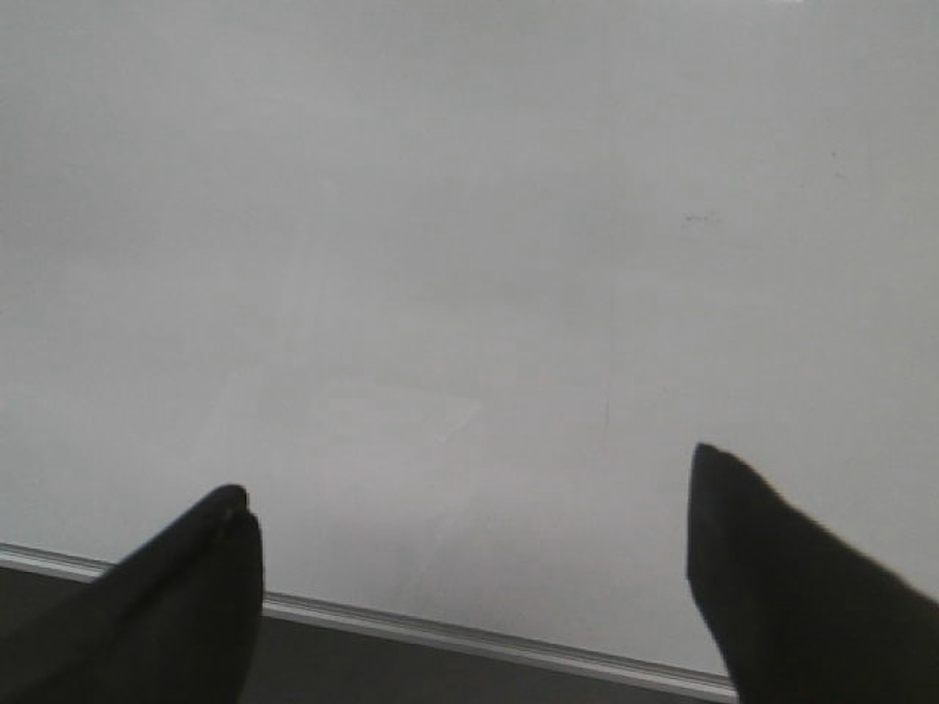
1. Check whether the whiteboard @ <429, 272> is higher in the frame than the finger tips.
yes
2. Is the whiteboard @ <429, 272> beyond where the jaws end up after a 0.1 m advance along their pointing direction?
yes
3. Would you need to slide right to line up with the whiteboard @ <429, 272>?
no
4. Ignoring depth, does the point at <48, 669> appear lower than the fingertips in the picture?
yes
